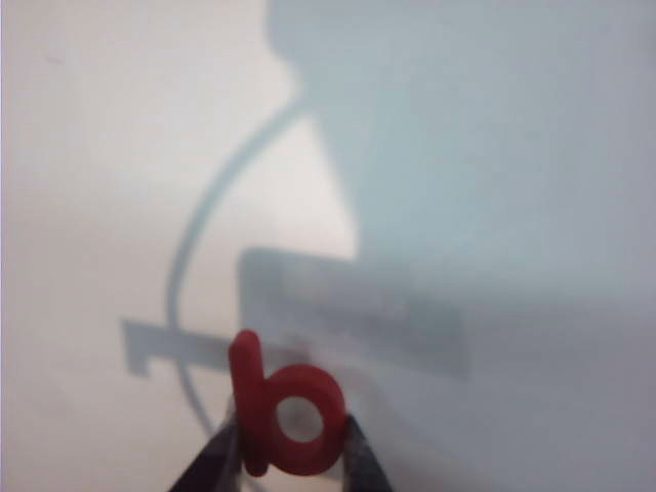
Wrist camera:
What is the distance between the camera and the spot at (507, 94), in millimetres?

about 87 millimetres

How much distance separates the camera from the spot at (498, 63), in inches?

about 3 inches

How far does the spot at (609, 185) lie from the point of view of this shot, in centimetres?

about 9 centimetres

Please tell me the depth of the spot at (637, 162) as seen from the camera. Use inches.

about 3 inches

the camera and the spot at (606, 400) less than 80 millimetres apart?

no

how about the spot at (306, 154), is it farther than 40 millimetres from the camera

yes

